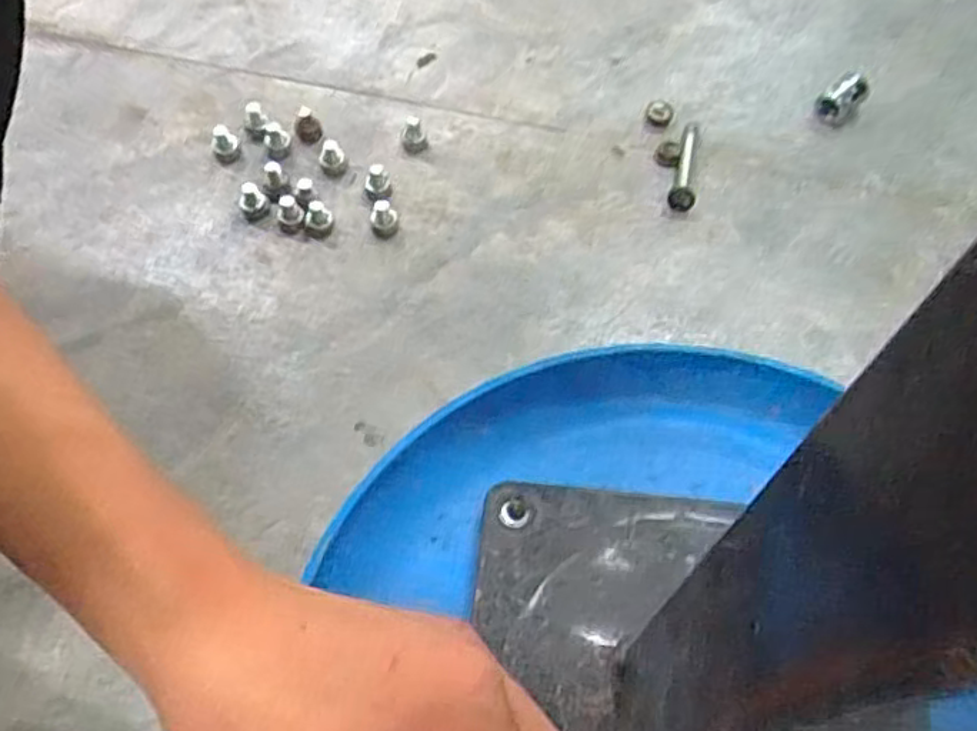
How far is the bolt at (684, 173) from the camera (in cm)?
44.7
